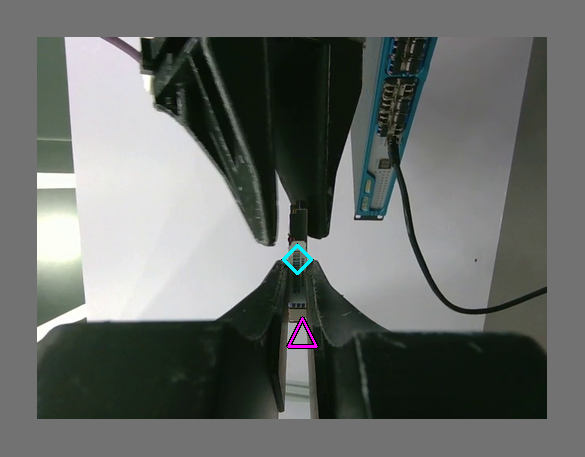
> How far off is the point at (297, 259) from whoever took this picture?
About 13.1cm from the camera.
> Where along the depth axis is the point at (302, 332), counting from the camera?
About 72.1cm.
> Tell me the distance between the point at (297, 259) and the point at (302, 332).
Looks like 63.4cm.
